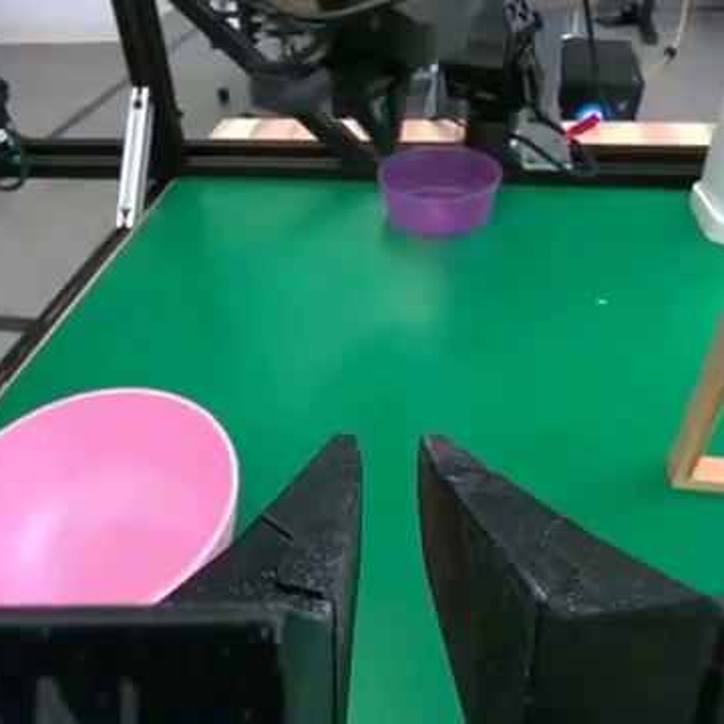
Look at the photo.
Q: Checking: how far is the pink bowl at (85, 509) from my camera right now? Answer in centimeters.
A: 38.0
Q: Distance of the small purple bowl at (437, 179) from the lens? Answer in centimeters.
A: 68.9
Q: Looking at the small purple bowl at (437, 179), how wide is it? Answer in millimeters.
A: 106
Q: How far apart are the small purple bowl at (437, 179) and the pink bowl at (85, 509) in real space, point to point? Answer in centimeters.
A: 48.6
